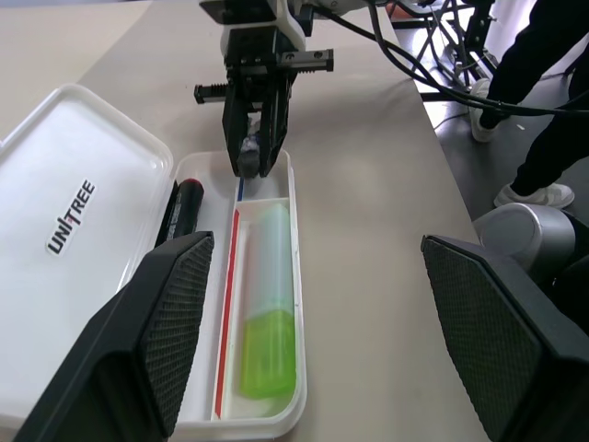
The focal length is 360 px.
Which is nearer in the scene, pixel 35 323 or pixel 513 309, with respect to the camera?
pixel 513 309

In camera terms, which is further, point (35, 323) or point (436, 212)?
point (436, 212)

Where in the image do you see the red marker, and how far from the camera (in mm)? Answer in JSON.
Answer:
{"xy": [185, 208], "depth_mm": 236}

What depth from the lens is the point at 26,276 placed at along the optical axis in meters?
0.164

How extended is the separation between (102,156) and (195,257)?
0.586 feet

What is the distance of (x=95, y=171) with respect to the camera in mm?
221

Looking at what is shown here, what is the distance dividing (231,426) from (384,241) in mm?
137

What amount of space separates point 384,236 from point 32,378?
19.3 centimetres

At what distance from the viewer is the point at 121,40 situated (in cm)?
50.8

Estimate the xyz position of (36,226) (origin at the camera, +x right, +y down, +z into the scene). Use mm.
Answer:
(-127, 3, 178)

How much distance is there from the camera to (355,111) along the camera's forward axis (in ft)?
1.107

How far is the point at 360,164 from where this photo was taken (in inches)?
11.18

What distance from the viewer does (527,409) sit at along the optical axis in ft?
0.203

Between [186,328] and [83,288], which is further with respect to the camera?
[83,288]

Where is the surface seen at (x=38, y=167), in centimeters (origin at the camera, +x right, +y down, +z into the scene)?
(-13.7, -2.9, 19.3)

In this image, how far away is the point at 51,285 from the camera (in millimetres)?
170

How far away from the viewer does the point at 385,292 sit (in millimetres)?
203

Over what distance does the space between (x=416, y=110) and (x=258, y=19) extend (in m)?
0.173
